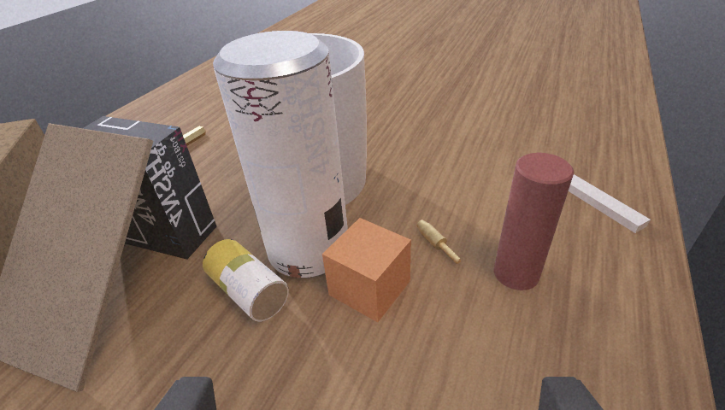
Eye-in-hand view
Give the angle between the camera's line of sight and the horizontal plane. approximately 39°
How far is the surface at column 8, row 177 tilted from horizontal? approximately 90°
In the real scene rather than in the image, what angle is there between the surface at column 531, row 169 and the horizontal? approximately 0°
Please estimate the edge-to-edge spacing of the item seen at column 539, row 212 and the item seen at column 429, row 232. approximately 2.0 centimetres
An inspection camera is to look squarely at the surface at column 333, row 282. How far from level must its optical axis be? approximately 0°
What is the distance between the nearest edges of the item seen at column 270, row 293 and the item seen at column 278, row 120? approximately 0.7 centimetres
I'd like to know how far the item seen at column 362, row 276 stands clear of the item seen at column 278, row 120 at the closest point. approximately 0.7 centimetres
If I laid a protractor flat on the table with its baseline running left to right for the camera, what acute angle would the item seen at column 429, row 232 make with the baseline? approximately 61°
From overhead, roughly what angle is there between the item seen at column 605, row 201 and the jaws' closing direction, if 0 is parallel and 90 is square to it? approximately 61°
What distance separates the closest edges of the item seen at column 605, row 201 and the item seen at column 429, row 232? approximately 11.1 centimetres
